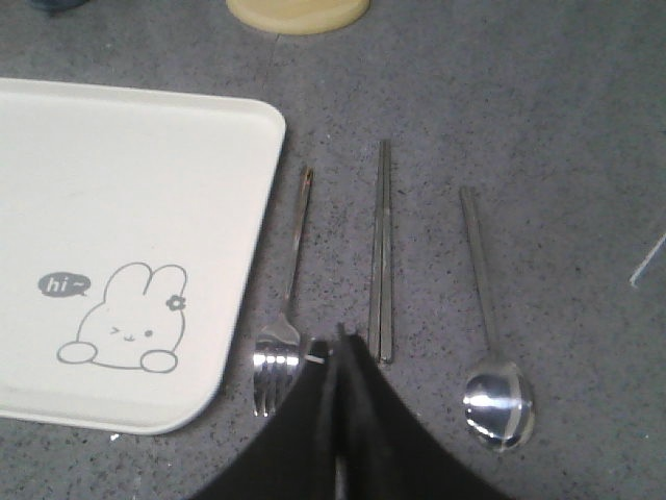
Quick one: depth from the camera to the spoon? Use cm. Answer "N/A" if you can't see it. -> 29.7
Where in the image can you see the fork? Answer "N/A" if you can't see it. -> (283, 302)
